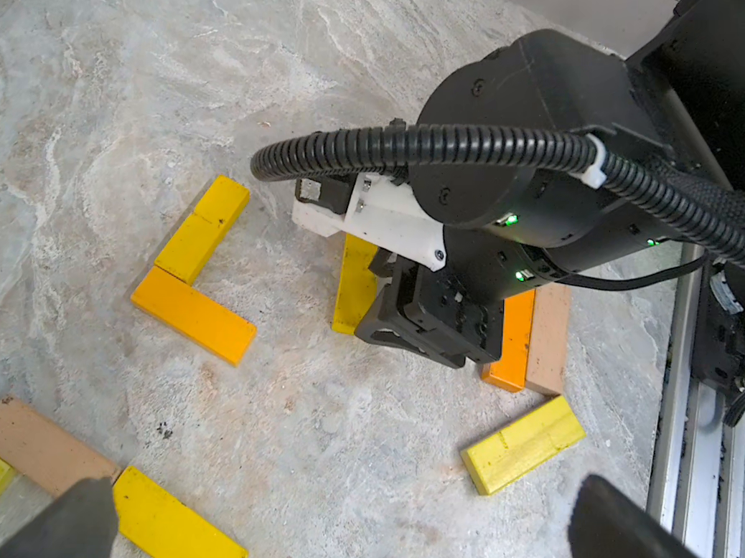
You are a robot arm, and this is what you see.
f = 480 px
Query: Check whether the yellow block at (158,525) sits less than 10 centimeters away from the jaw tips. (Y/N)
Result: N
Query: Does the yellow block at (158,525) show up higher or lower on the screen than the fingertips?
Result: Lower
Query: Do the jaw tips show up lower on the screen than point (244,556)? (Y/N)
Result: N
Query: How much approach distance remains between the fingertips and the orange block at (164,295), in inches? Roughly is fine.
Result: Approximately 9 inches
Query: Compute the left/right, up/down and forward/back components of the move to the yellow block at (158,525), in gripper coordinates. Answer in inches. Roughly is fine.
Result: 4 inches left, 8 inches down and 4 inches forward
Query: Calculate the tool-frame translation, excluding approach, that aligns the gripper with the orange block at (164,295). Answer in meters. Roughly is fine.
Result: 0.13 meters left and 0.11 meters down
